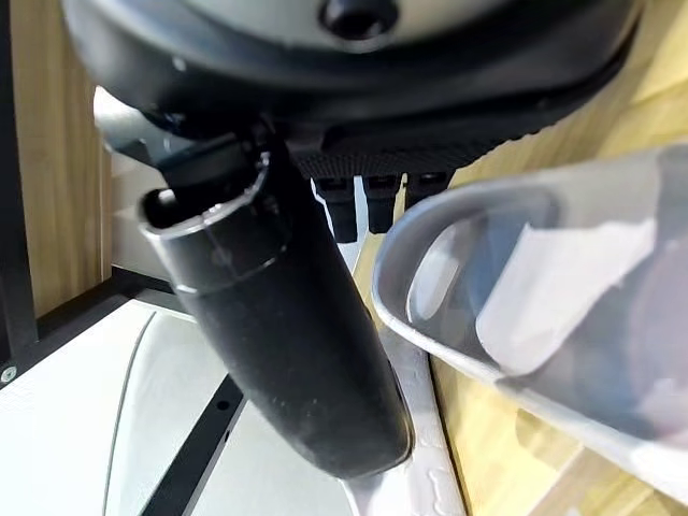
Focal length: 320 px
> the camera and the surface at (556, 23) more than 6 cm apart? (yes/no)
no
> the camera and the surface at (310, 323) more than 10 cm apart? (yes/no)
no
> the camera and the surface at (213, 399) more than 16 cm apart? (yes/no)
yes
> the camera and the surface at (326, 161) more than 11 cm apart? (yes/no)
no
